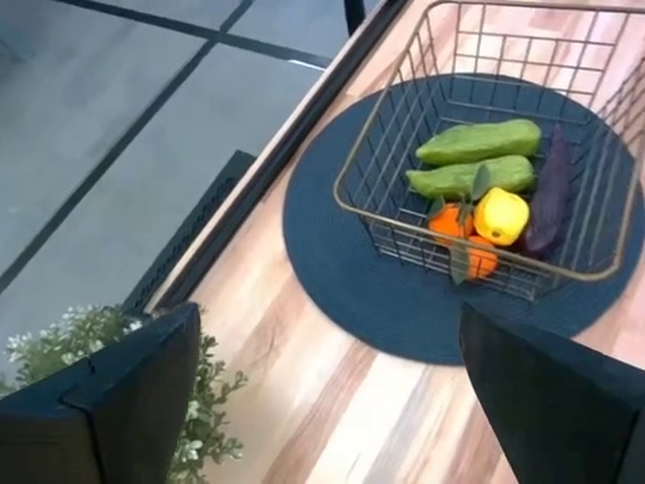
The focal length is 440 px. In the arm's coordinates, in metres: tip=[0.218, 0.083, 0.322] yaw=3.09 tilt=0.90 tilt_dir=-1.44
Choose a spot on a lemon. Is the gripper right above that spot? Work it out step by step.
Lemon: at (501, 214)
Going straight down, the gripper lands at: (386, 452)
Gap right in the image ~ 0.133 m
Gap up in the image ~ 0.199 m
Image right, in the arm's axes = (cos(yaw), sin(yaw)) = (cos(3.09), sin(3.09)) = (-0.999, 0.052)
Image up, in the arm's axes = (-sin(yaw), cos(yaw)) = (-0.052, -0.999)
Move = gap right * image right + gap up * image up = 0.133 * (-0.999, 0.052) + 0.199 * (-0.052, -0.999) = (-0.143, -0.192) m
Goal = tip + move = (0.218, 0.083) + (-0.143, -0.192) = (0.075, -0.109) m
Length of the move = sqrt((-0.143)**2 + (-0.192)**2) = 0.239 m
Lined up (within 0.02 m)? 0.239 >= 0.02, so no
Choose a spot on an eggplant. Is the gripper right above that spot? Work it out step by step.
Eggplant: at (551, 195)
Going straight down, the gripper lands at: (386, 452)
Gap right in the image ~ 0.189 m
Gap up in the image ~ 0.225 m
Image right, in the arm's axes = (cos(yaw), sin(yaw)) = (cos(3.09), sin(3.09)) = (-0.999, 0.052)
Image up, in the arm's axes = (-sin(yaw), cos(yaw)) = (-0.052, -0.999)
Move = gap right * image right + gap up * image up = 0.189 * (-0.999, 0.052) + 0.225 * (-0.052, -0.999) = (-0.201, -0.215) m
Goal = tip + move = (0.218, 0.083) + (-0.201, -0.215) = (0.017, -0.132) m
Length of the move = sqrt((-0.201)**2 + (-0.215)**2) = 0.294 m
Lined up (within 0.02 m)? 0.294 >= 0.02, so no
